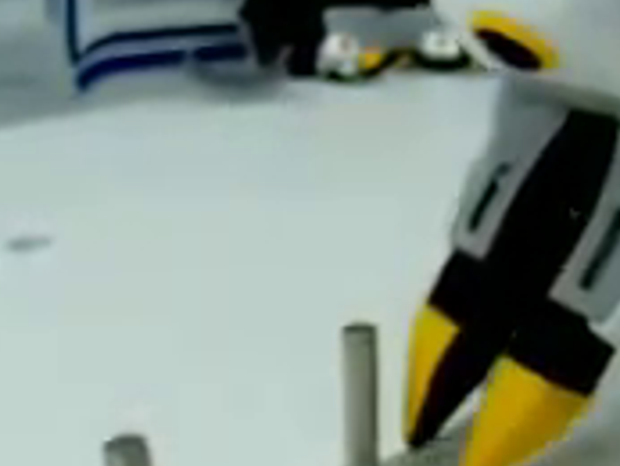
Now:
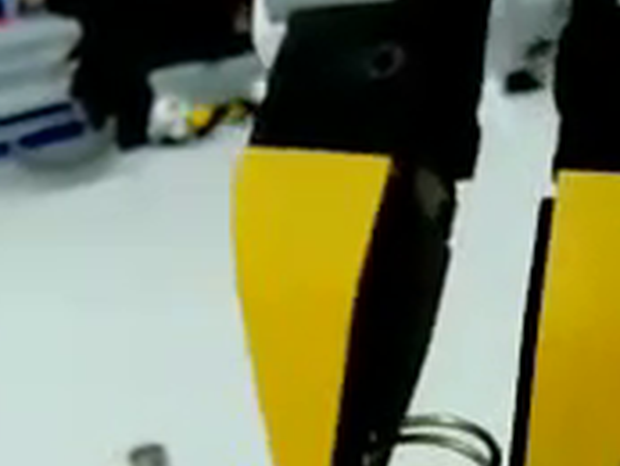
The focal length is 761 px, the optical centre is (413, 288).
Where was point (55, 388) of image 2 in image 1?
[231, 279]
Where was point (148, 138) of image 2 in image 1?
[316, 70]
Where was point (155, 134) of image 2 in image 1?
[324, 68]
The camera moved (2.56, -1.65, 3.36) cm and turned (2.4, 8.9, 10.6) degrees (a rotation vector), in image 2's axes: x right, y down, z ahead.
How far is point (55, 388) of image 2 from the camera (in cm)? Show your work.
In image 1: (231, 279)
Lens distortion: too large to triangulate
Depth: about 37.9 cm
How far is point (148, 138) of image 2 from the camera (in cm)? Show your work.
In image 1: (316, 70)
Lens distortion: too large to triangulate
Depth: about 132.9 cm
